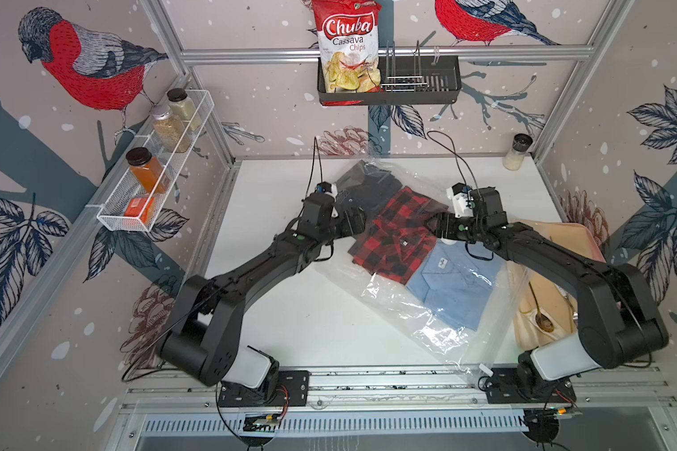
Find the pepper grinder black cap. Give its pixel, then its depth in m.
(521, 143), 1.116 m
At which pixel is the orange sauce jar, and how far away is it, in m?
(145, 167), 0.670 m
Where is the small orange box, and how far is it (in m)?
(136, 208), 0.682 m
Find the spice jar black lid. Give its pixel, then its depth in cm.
(175, 95), 81.7 cm
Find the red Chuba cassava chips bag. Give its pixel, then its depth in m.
(347, 29), 0.831 m
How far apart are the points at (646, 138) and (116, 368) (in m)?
1.357
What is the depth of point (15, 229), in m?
0.529
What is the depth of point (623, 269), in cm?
47.9
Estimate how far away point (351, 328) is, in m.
0.837
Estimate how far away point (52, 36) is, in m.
0.600
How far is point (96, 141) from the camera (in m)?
0.697
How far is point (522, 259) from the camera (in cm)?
61.9
